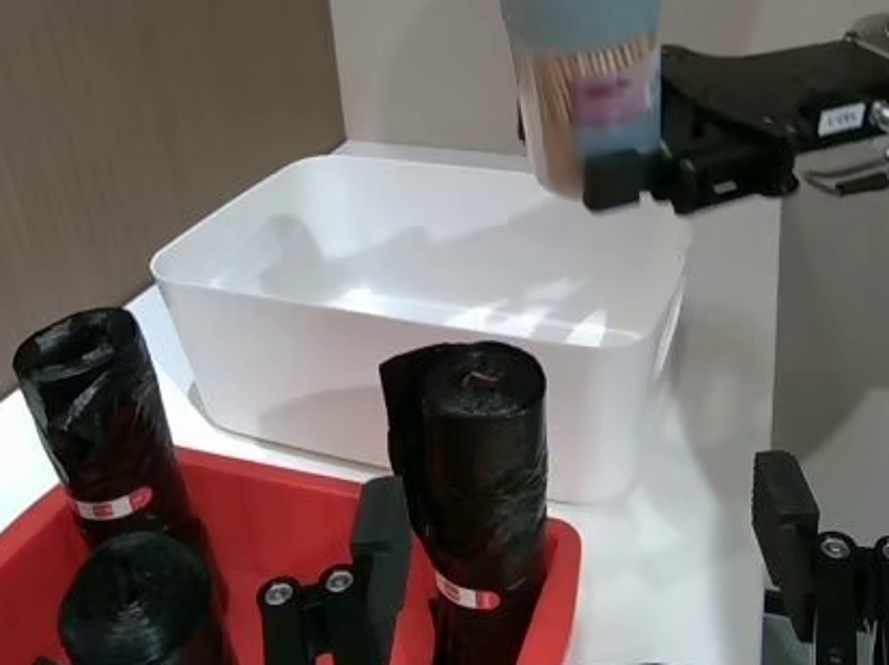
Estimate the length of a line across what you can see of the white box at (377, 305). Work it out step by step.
Actual size ~ 29.5 cm
Edge pixels: (151, 262), (663, 359)
Apparent size = sqrt((663 - 151)**2 + (359 - 262)**2) = 521 px
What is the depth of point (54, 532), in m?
0.373
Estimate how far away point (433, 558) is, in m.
0.323
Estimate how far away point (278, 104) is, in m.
0.848
